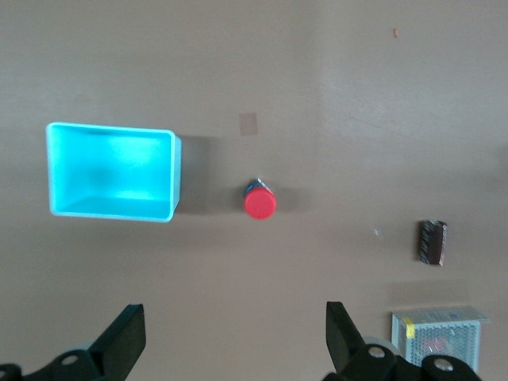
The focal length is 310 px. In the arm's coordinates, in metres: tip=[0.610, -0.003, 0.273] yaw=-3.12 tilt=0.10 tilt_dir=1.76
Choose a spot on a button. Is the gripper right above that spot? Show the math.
Button: pixel (260, 203)
Spot straight below the gripper: (245, 201)
Gap right in the image ~ 0.019 m
Gap up in the image ~ 0.013 m
Image right, in the arm's axes = (cos(yaw), sin(yaw)) = (cos(-3.12), sin(-3.12)) = (-1.000, -0.022)
Image up, in the arm's axes = (-sin(yaw), cos(yaw)) = (0.022, -1.000)
Move = gap right * image right + gap up * image up = 0.019 * (-1.000, -0.022) + 0.013 * (0.022, -1.000) = (-0.019, -0.013) m
New position = tip + move = (0.610, -0.003) + (-0.019, -0.013) = (0.591, -0.016) m
Distance to move = sqrt((-0.019)**2 + (-0.013)**2) = 0.023 m
Lined up (within 0.02 m)? 0.023 >= 0.02, so no
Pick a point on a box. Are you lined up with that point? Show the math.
Box: pixel (111, 171)
Spot straight below the gripper: (245, 201)
Gap right in the image ~ -0.186 m
Gap up in the image ~ 0.048 m
Image right, in the arm's axes = (cos(yaw), sin(yaw)) = (cos(-3.12), sin(-3.12)) = (-1.000, -0.022)
Image up, in the arm's axes = (-sin(yaw), cos(yaw)) = (0.022, -1.000)
Move = gap right * image right + gap up * image up = -0.186 * (-1.000, -0.022) + 0.048 * (0.022, -1.000) = (0.187, -0.044) m
New position = tip + move = (0.610, -0.003) + (0.187, -0.044) = (0.797, -0.047) m
Distance to move = sqrt(0.187**2 + (-0.044)**2) = 0.192 m
Lined up (within 0.02 m)? 0.192 >= 0.02, so no
